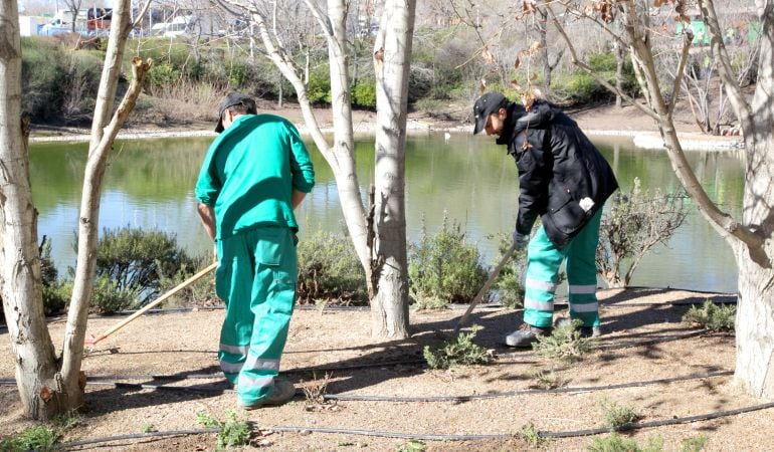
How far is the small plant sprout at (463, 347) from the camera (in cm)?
484.0
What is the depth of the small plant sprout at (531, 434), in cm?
385.2
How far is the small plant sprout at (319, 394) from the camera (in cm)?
434.8
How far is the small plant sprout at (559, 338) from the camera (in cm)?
492.2
